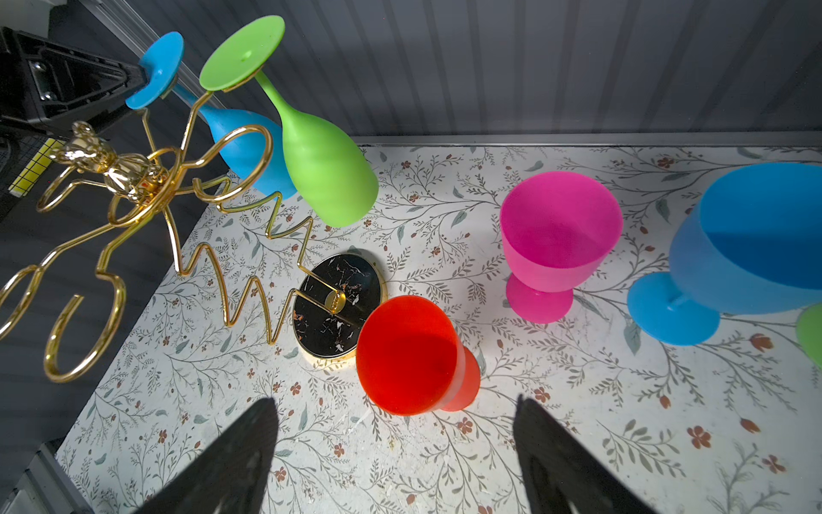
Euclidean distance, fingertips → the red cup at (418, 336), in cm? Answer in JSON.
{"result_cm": 19.8}
